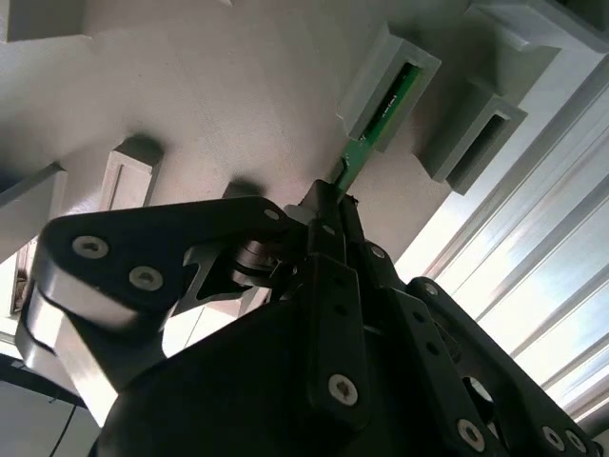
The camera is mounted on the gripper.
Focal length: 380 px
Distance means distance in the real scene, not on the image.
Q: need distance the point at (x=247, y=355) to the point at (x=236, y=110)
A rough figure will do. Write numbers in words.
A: eleven centimetres
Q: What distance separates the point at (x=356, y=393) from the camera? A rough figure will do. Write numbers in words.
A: seven centimetres
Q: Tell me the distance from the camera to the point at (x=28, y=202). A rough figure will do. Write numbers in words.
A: fifteen centimetres
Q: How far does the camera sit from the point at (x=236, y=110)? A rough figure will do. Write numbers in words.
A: fifteen centimetres
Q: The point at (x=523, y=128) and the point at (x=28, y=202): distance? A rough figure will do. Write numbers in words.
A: twenty-one centimetres
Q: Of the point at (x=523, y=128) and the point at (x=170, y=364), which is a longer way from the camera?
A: the point at (x=523, y=128)
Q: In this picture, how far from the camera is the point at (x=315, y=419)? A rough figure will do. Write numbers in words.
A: six centimetres
